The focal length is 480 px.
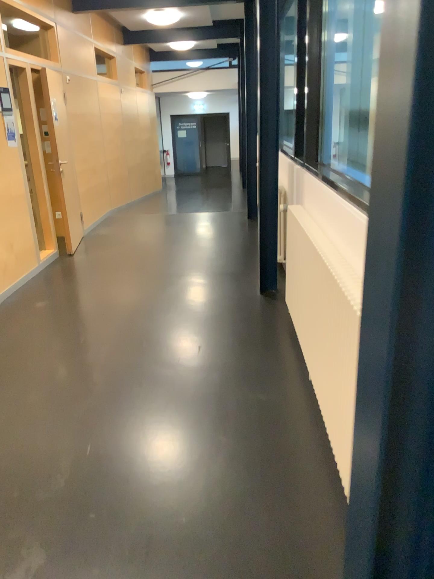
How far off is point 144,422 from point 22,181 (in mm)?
3110

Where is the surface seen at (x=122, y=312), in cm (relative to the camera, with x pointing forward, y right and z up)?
(388, -76, -23)

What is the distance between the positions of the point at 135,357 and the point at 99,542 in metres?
1.46

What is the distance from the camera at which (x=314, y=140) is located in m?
3.73

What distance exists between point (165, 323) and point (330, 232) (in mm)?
1634

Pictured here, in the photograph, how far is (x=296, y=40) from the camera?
377 cm

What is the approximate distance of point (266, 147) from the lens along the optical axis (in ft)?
12.1

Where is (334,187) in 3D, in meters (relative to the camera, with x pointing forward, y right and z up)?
(2.56, 0.63, 0.51)

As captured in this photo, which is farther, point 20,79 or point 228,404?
point 20,79

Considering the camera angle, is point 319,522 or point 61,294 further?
point 61,294

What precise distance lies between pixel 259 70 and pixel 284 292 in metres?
1.66

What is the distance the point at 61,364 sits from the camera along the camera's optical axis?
10.1 feet

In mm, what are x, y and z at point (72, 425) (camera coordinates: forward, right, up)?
(2439, -733, -724)

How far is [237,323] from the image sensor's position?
11.8 ft

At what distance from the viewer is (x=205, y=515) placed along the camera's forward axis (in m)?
1.87

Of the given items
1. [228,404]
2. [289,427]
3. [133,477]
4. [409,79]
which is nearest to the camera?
[409,79]

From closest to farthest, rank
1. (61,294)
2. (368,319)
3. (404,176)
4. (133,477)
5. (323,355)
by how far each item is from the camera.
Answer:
(404,176)
(368,319)
(133,477)
(323,355)
(61,294)

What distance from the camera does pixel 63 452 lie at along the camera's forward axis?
2238 mm

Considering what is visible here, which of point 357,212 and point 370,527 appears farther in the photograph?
point 357,212

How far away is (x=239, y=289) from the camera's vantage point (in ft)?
14.0

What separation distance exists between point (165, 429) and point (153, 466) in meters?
0.27

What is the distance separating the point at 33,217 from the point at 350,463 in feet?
15.1

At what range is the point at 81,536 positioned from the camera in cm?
179
